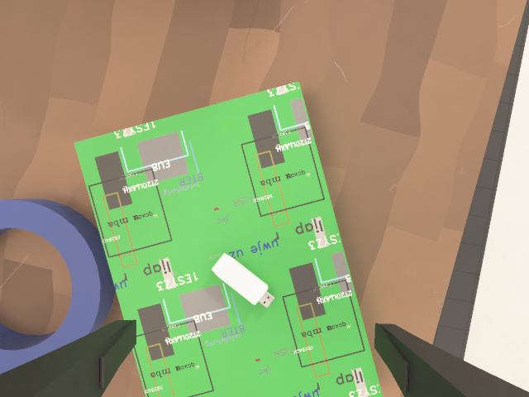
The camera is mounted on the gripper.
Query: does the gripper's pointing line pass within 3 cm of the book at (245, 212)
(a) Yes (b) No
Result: b
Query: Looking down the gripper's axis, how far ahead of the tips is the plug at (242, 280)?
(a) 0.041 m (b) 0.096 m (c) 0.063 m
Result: c
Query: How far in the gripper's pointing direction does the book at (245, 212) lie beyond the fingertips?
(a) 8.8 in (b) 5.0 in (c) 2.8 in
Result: c
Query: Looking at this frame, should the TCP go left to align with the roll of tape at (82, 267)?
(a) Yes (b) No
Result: a
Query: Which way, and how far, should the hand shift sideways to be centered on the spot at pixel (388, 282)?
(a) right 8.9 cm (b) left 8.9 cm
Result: a
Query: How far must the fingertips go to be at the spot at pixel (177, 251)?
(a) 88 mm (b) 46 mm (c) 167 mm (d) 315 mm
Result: a
